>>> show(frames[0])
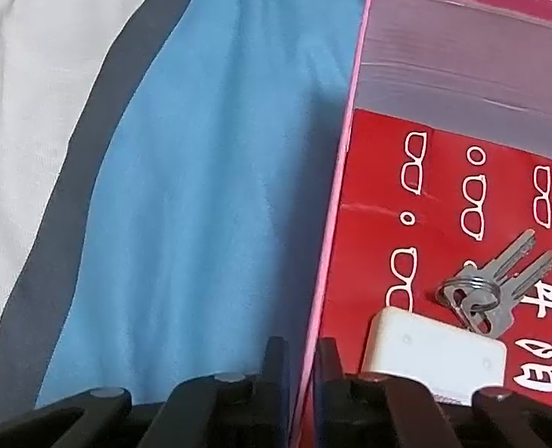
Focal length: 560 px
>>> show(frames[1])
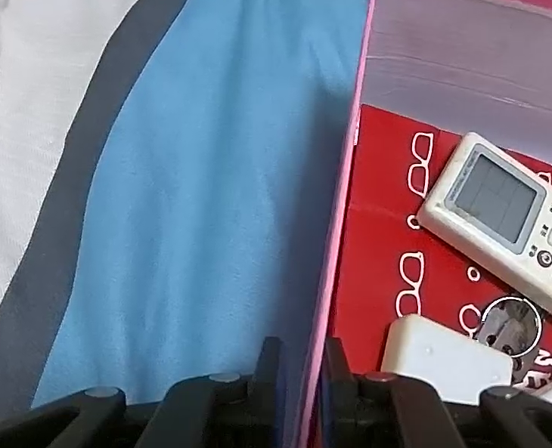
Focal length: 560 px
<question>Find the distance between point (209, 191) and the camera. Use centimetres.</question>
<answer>25.6</answer>
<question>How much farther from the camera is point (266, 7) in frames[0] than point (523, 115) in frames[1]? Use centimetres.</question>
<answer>8.8</answer>
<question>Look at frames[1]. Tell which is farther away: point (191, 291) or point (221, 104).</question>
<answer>point (221, 104)</answer>
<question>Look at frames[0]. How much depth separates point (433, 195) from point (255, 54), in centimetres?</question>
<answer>6.7</answer>
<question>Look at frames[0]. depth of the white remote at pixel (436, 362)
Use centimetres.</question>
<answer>18.6</answer>
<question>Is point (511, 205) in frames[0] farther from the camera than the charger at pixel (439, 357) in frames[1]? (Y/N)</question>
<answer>Y</answer>
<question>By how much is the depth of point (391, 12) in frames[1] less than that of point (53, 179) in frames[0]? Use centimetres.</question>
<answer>4.7</answer>
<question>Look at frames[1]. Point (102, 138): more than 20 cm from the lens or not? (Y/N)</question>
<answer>Y</answer>
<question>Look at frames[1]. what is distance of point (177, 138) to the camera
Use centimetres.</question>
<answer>26.9</answer>
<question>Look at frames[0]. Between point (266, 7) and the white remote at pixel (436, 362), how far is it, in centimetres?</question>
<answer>24.3</answer>
